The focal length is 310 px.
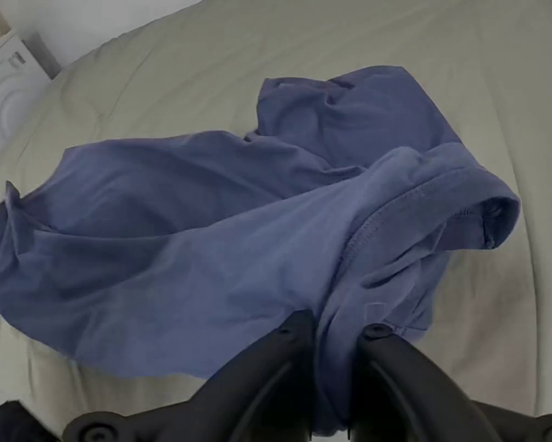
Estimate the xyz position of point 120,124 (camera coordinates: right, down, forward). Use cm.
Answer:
(-28.0, -15.9, 49.0)

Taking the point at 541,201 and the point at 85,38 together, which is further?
the point at 85,38

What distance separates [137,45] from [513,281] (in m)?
1.018

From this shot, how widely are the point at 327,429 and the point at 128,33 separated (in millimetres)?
1311

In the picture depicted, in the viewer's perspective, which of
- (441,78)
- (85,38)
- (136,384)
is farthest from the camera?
(85,38)

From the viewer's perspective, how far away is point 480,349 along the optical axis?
164mm

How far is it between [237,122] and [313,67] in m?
0.123

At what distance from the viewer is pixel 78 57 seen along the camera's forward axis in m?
1.231

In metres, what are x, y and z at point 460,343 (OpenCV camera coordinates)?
(0.117, 0.086, 0.172)

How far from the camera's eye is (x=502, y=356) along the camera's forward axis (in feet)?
0.508

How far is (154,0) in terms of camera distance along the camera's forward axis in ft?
3.104

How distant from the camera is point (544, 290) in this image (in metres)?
0.158

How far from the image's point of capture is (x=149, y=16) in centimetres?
100.6

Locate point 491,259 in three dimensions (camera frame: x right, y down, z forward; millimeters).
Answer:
(152, 32, 186)

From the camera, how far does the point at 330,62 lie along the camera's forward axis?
0.358 meters

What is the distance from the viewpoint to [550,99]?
210 millimetres

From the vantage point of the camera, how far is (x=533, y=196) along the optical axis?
0.615 ft

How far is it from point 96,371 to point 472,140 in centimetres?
43.7

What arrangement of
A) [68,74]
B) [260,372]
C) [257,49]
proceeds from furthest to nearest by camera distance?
[68,74], [257,49], [260,372]

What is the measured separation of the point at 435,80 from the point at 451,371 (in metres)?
0.284

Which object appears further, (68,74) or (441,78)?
(68,74)

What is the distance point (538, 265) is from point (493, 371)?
0.271ft

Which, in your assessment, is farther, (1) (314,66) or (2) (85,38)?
(2) (85,38)
